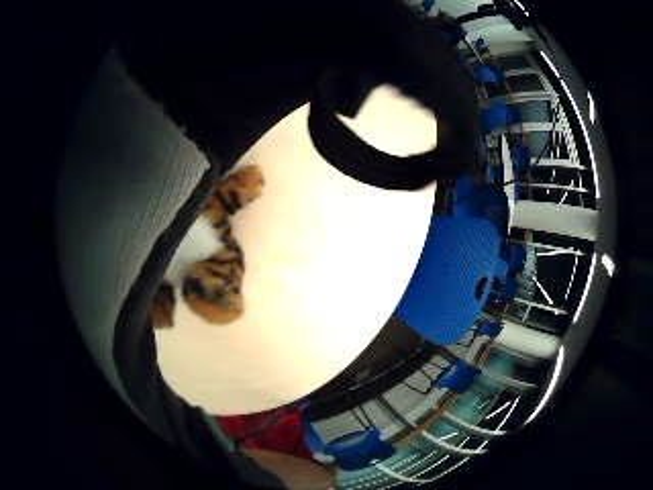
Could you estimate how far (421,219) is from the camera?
21.9 cm

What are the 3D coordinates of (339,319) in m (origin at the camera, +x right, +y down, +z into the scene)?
(0.010, 0.107, 0.182)

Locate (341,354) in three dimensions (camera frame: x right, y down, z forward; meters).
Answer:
(0.016, 0.181, 0.198)

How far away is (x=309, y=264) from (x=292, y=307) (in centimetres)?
5.1

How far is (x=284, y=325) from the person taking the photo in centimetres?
15.1

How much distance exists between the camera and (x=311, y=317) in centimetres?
16.3

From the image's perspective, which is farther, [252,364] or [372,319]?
[372,319]

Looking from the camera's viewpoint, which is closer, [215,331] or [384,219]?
[215,331]

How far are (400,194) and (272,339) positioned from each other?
0.784 feet

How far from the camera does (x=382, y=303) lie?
0.692 feet

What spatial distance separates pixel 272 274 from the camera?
0.138 meters

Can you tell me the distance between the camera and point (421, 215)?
0.218m

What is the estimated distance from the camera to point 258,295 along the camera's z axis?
5.29 inches

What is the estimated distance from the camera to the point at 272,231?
0.434 ft

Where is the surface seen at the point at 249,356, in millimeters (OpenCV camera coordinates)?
(-96, 143, 137)

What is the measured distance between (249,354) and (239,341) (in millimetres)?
24

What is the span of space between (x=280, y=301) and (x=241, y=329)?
0.055 m

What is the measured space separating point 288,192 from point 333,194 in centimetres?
4.5

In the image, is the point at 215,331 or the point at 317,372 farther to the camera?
the point at 317,372

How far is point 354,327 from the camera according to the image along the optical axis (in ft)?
0.643

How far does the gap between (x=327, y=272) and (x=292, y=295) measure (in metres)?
0.043
